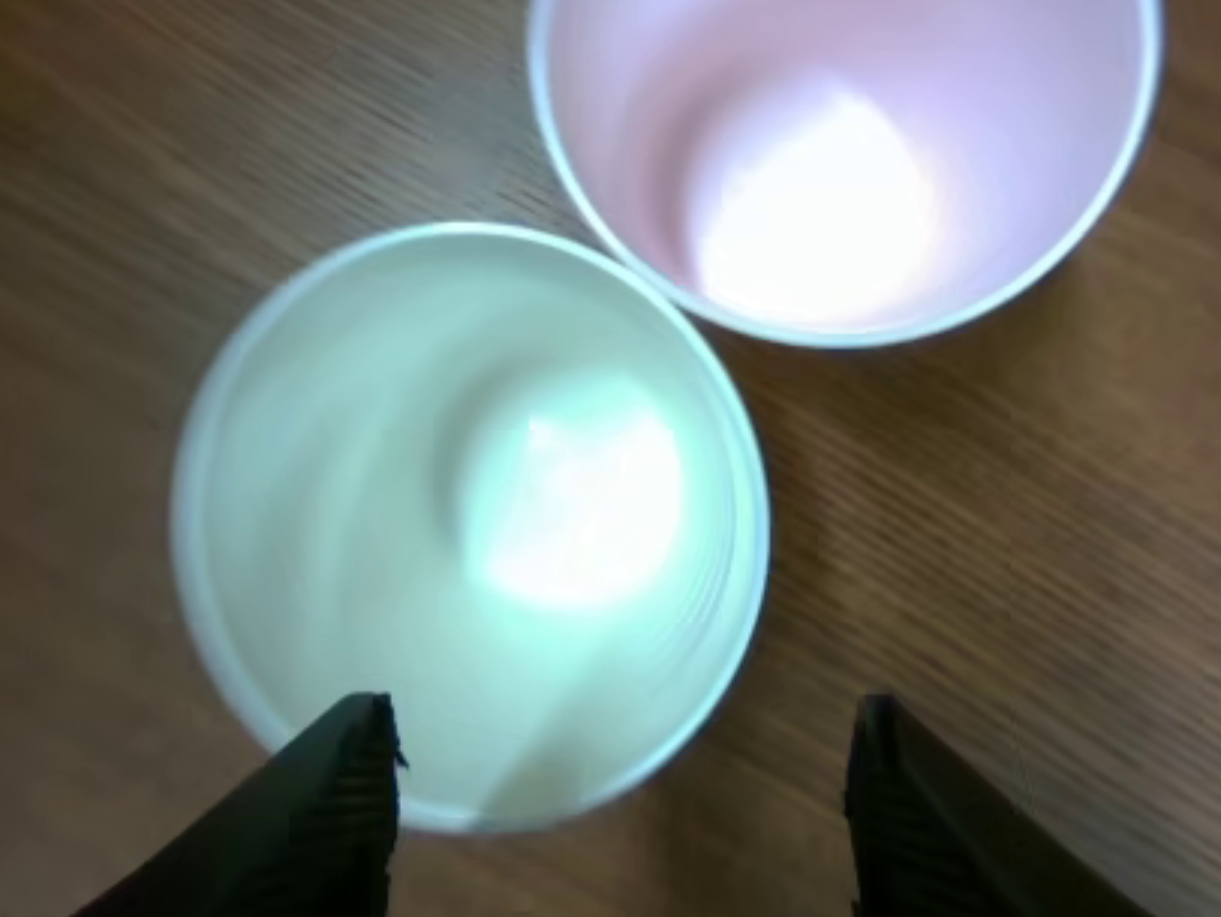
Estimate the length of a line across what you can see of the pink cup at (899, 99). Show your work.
Actual size ~ 7.5 cm
Edge pixels: (536, 99), (1153, 99)
Apparent size = 1153 - 536 = 617 px
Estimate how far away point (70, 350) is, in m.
0.21
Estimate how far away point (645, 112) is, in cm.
18.8
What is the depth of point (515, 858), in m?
0.21
